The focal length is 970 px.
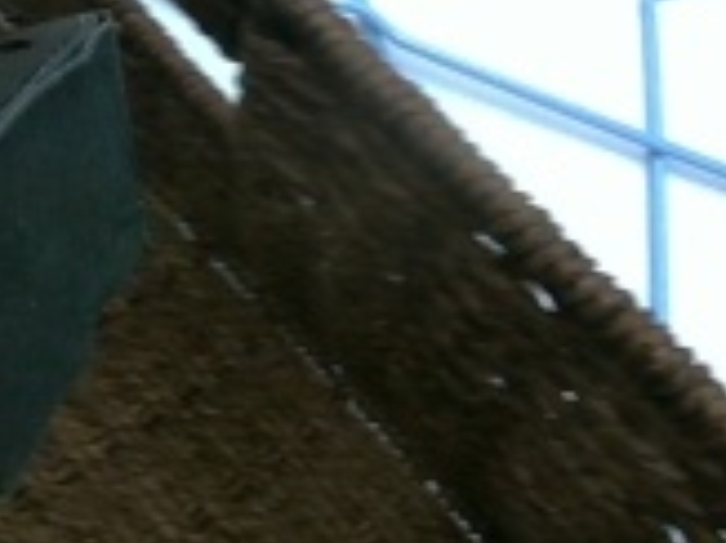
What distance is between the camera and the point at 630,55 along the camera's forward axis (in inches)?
11.98

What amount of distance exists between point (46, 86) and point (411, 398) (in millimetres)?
130

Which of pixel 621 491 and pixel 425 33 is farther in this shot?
pixel 425 33

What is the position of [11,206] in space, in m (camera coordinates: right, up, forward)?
(-0.029, 0.005, 0.081)

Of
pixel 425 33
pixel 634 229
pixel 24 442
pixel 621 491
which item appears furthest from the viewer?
pixel 425 33

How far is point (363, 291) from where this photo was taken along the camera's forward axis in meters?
0.19

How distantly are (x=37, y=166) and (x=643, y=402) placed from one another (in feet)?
0.28

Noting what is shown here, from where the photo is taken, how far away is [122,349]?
0.24 metres

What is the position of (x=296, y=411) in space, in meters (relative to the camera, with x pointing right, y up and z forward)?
(-0.015, -0.033, 0.239)

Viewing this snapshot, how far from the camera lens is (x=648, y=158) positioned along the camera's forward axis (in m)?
0.29

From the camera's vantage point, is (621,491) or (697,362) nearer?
(697,362)

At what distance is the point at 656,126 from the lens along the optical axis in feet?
0.96

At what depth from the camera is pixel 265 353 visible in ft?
0.80

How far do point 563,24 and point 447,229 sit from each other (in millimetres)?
183

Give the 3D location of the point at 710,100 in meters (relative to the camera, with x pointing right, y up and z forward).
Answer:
(0.112, 0.055, 0.301)

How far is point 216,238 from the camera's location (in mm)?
246

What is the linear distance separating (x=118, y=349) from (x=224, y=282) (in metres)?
0.03

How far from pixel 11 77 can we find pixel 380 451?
0.540 ft

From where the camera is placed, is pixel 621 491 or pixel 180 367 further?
pixel 180 367

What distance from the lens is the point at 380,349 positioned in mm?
201

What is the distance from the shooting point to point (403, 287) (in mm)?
173

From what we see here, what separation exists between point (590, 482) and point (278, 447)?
95mm

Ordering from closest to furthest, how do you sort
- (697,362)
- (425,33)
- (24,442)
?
(24,442) → (697,362) → (425,33)
